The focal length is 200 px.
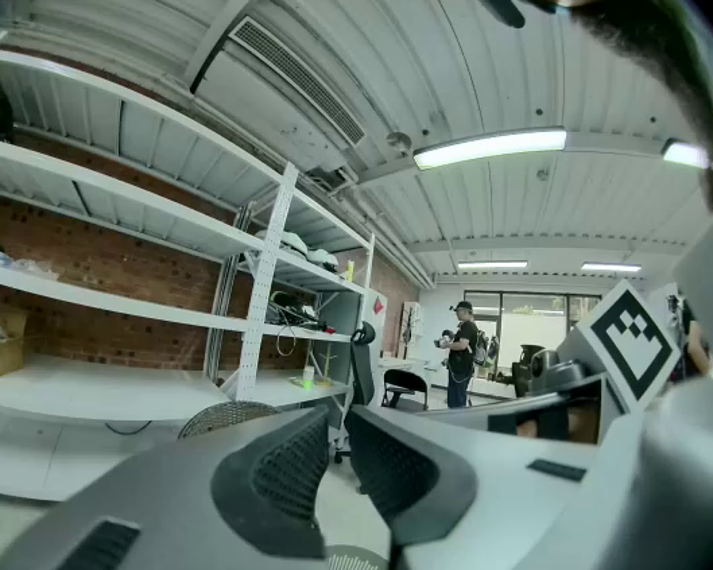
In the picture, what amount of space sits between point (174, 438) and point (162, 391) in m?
0.489

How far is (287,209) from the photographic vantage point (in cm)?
113.4

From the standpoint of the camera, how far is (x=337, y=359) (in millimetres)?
1833

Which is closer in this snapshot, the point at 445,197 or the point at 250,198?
the point at 250,198

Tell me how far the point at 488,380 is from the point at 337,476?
443.2cm

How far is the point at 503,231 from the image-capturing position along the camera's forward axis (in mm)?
2930

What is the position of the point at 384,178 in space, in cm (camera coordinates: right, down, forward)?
(31.8, -114.5, 210.3)

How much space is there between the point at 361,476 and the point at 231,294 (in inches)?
64.64

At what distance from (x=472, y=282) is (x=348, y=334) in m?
4.217

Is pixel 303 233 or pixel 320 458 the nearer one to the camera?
pixel 320 458

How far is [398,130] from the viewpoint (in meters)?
1.694

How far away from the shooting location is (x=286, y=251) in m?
1.175

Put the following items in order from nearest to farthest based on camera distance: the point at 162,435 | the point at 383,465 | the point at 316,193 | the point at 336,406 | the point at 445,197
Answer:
the point at 383,465 < the point at 162,435 < the point at 336,406 < the point at 316,193 < the point at 445,197

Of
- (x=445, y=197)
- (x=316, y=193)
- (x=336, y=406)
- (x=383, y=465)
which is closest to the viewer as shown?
(x=383, y=465)

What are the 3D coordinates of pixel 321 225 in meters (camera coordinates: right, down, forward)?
(-0.276, -0.485, 1.618)

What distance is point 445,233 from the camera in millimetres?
3232

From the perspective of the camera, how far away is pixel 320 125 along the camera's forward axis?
1454 mm

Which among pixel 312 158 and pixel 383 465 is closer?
pixel 383 465

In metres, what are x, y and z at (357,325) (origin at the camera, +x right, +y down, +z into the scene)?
(0.015, 0.365, 1.816)

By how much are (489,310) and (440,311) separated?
124.6 centimetres

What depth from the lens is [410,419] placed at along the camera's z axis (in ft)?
0.268

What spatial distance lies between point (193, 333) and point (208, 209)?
0.930 m

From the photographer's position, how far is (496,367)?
4.148 meters
